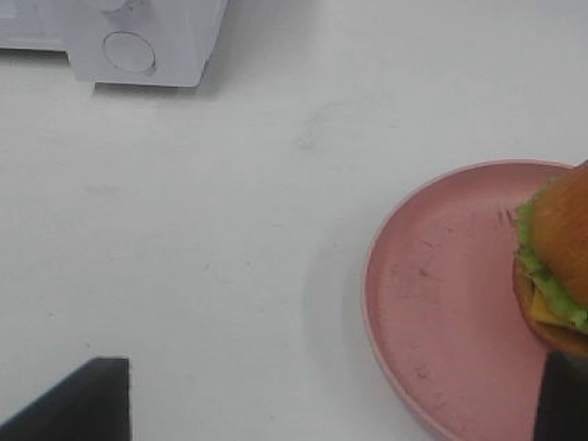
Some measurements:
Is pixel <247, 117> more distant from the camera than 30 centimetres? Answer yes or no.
yes
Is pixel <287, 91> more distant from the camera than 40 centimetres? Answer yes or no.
yes
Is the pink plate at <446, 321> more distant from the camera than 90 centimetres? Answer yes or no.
no
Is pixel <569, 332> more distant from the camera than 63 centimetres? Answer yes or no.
no
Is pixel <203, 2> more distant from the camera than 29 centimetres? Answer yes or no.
yes
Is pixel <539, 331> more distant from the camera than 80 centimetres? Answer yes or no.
no
